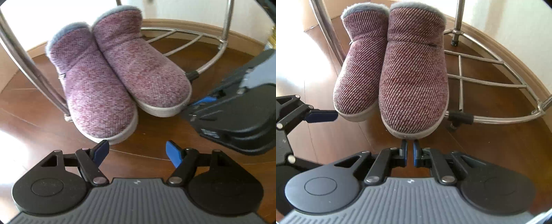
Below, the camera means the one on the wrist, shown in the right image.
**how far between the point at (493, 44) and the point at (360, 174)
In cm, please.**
Approx. 46.5 centimeters

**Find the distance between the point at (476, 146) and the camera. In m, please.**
Approx. 0.216 meters

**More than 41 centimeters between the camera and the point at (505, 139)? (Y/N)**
N

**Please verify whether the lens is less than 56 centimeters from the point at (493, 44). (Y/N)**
Y

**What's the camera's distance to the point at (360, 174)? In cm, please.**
Approx. 6.7 centimeters

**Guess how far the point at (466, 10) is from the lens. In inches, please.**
Approx. 12.4 inches

